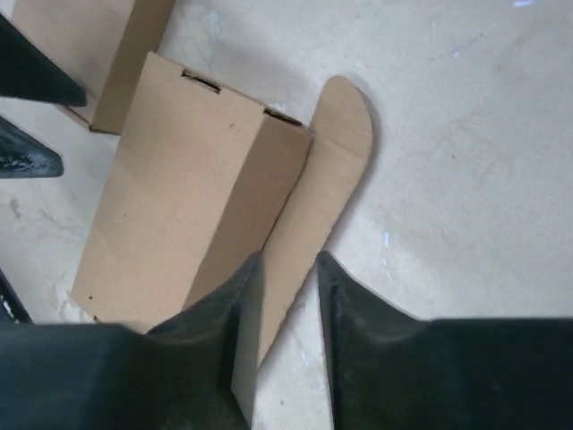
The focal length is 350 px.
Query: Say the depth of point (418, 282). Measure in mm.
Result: 207 mm
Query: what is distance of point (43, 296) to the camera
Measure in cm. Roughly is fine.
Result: 35 cm
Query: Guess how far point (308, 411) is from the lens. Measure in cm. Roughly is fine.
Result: 24 cm
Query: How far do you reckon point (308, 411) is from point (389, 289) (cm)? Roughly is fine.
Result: 11 cm
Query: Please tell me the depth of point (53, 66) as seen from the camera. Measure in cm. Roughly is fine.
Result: 23 cm
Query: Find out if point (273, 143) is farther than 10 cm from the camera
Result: yes
